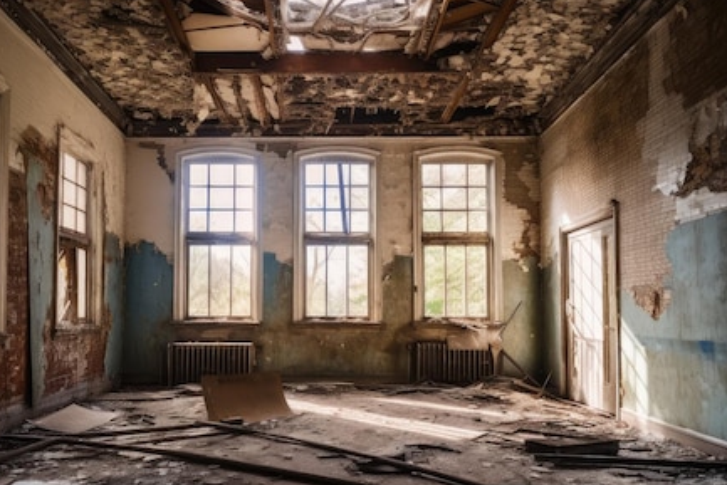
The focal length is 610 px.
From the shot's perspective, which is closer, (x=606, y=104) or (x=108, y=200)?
(x=606, y=104)

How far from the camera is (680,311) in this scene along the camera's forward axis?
489 cm

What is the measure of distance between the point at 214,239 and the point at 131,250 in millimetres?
1149

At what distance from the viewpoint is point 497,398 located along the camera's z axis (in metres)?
7.19

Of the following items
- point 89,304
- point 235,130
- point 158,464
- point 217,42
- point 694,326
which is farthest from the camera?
point 235,130

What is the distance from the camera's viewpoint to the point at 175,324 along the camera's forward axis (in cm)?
816

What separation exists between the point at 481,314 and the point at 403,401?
7.25 feet

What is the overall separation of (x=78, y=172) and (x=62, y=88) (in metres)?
1.03

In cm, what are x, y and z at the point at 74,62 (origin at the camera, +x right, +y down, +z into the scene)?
(-303, -189, 626)

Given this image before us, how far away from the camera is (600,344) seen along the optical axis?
21.6 feet

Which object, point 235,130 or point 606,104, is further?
point 235,130

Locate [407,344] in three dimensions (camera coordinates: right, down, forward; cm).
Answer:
(59, 140, 837)

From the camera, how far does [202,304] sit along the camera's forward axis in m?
8.32

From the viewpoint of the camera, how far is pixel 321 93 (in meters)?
7.58

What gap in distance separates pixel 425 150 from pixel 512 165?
1.23 m

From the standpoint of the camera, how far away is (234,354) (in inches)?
317

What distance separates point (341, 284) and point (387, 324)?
0.83m

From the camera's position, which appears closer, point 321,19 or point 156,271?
point 321,19

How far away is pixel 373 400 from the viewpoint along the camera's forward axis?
6.92 meters

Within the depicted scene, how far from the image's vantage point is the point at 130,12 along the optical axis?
17.7ft

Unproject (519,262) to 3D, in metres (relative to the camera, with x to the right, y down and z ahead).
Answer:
(2.13, 0.28, 8.59)

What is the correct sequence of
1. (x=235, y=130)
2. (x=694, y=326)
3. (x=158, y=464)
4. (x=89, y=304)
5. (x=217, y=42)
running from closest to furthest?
1. (x=158, y=464)
2. (x=694, y=326)
3. (x=217, y=42)
4. (x=89, y=304)
5. (x=235, y=130)

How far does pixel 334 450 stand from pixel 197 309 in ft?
15.0
